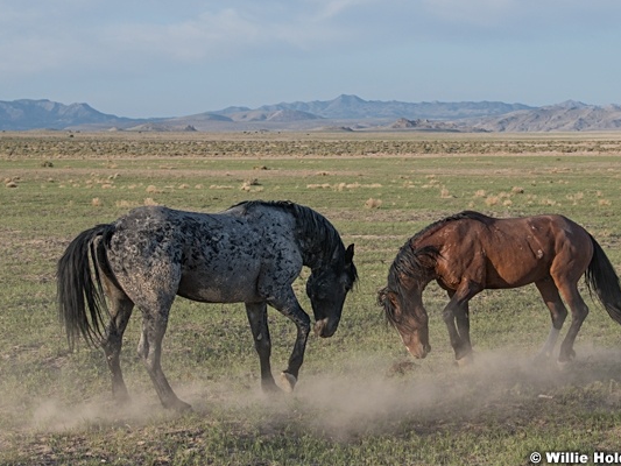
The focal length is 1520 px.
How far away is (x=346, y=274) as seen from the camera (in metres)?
15.3

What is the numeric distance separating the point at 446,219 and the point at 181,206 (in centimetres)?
3654

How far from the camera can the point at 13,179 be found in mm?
75877

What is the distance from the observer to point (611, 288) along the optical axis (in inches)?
671

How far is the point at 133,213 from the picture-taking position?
1355 centimetres

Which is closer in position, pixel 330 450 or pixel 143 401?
pixel 330 450

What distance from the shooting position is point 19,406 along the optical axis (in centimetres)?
1423

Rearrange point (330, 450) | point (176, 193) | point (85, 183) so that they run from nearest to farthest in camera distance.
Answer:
point (330, 450), point (176, 193), point (85, 183)

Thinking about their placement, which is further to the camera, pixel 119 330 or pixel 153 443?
pixel 119 330

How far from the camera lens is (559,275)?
1624 centimetres

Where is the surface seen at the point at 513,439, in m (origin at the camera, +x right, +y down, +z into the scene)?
(1.62, 1.65, 12.09)

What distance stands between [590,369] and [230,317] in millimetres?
6914

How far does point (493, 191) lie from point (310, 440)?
2040 inches

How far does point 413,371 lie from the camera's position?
1643 centimetres

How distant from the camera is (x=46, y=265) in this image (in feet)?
99.1

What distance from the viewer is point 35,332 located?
64.8 feet

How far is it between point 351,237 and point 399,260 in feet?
72.2

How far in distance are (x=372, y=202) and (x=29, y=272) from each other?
2395 centimetres

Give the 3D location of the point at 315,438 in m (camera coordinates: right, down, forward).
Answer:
(0.04, 1.65, 12.19)

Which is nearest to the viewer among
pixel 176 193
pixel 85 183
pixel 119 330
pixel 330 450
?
pixel 330 450

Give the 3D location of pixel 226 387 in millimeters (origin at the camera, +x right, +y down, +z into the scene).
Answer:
(-843, 1551, 15269)

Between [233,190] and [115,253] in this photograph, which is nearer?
[115,253]

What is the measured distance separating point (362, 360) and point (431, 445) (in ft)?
17.8
